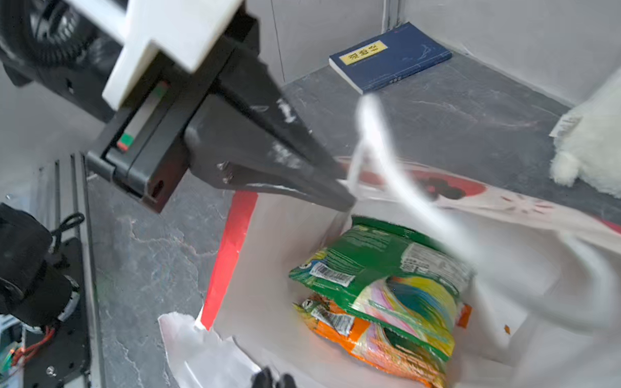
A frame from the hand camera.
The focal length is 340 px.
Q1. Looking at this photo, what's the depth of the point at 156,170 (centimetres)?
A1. Roughly 13.2 cm from the viewpoint.

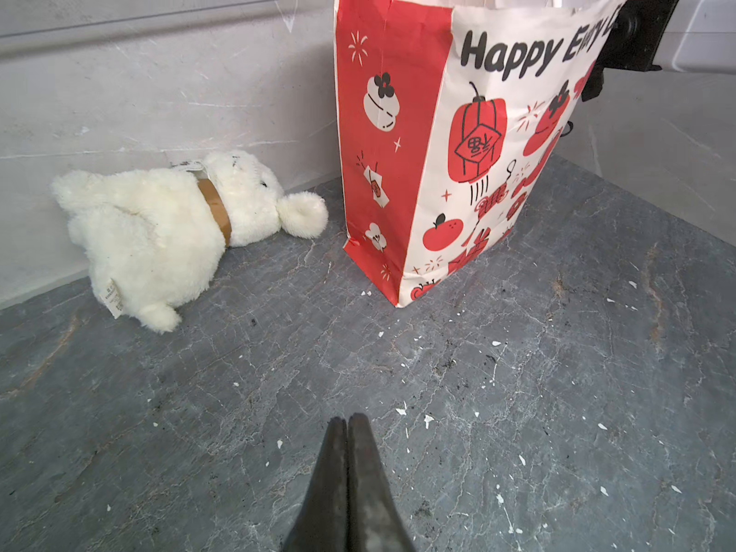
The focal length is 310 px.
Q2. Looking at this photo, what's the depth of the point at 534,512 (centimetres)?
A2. Roughly 25.8 cm from the viewpoint.

